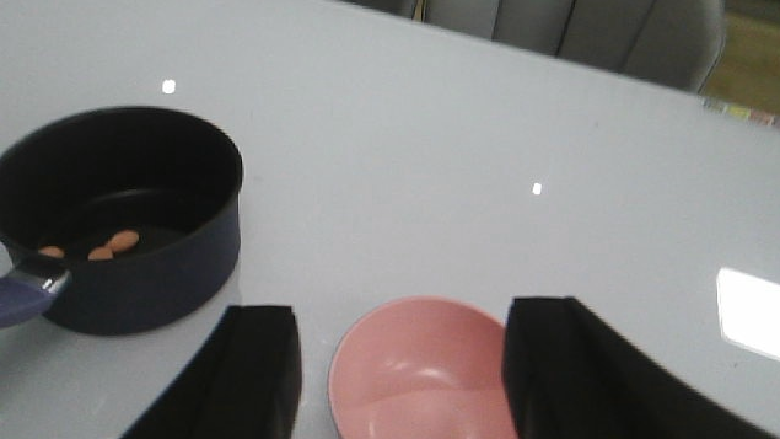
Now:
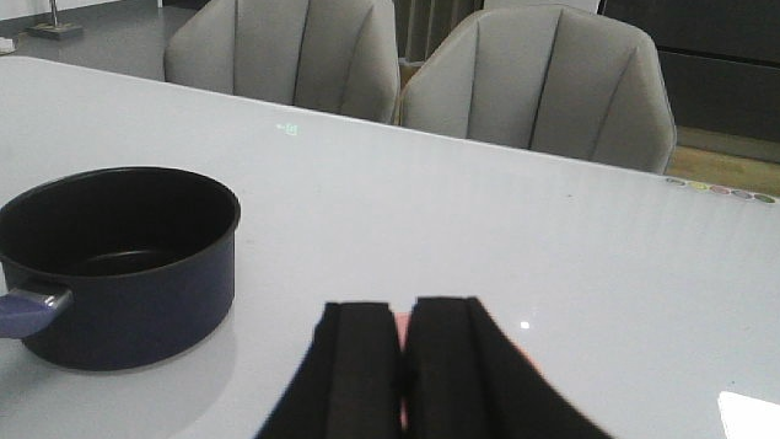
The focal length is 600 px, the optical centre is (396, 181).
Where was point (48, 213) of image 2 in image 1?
[43, 163]
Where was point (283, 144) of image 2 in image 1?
[294, 44]
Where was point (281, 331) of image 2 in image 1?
[289, 288]
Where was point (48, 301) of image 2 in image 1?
[46, 287]
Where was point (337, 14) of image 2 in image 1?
out of view
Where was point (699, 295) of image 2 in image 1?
[721, 253]
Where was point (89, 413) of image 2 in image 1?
[100, 381]
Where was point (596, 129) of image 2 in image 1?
[638, 24]
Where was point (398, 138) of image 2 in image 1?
[419, 38]
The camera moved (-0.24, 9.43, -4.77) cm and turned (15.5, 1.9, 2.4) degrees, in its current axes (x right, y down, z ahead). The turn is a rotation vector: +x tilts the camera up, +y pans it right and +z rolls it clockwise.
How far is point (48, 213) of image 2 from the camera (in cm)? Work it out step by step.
Same point in image 1: (43, 163)
Lens distortion: small
Without the rotation = (43, 163) rotated by (-15.5, -1.9, -2.4) degrees = (6, 346)
Shift in y = 346 - 213 = 133 px
Pixels from centre = 346 - 181 = 165 px
Depth = (focal length · move down - pixels from centre · move ahead) / shift = (600 · 9.43 - 165 · (-4.77)) / 133 = (5658 - (-787.05)) / 133 = 6445.05 / 133 = 48.5 cm
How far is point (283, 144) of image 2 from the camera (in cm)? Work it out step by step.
Same point in image 1: (294, 44)
Lens distortion: small
Without the rotation = (294, 44) rotated by (-15.5, -1.9, -2.4) degrees = (274, 213)
Shift in y = 213 - 144 = 69 px
Pixels from centre = 213 - 181 = 32 px
Depth = (focal length · move down - pixels from centre · move ahead) / shift = (600 · 9.43 - 32 · (-4.77)) / 69 = (5658 - (-152.64)) / 69 = 5810.64 / 69 = 84.2 cm
